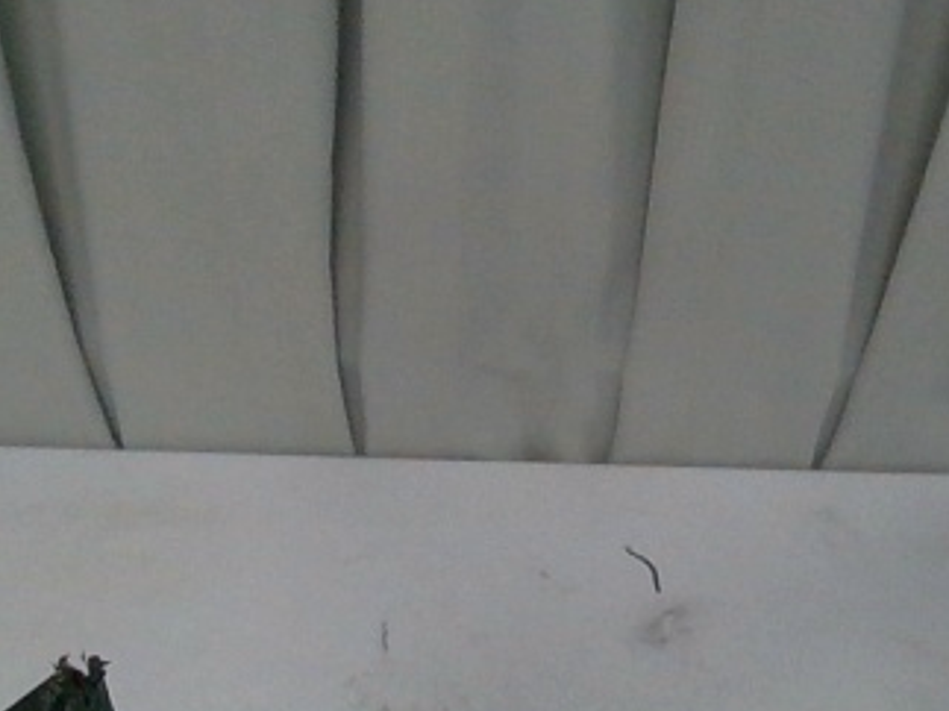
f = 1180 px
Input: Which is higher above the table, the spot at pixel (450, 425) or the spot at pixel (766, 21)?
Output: spot at pixel (766, 21)
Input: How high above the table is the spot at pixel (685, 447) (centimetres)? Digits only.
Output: 1.8
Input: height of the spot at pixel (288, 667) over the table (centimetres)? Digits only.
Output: 0.0
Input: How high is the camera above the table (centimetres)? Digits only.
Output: 33.4
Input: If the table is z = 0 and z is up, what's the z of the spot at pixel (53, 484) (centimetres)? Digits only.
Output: 0.0
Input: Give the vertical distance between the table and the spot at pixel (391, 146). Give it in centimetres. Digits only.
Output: 18.0
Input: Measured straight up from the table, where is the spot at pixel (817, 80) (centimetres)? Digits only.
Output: 21.5
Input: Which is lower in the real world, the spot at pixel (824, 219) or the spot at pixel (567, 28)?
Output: spot at pixel (824, 219)
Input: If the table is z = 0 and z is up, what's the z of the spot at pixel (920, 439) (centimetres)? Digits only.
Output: 2.4
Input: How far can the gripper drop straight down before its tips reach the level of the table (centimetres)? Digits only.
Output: 26.4
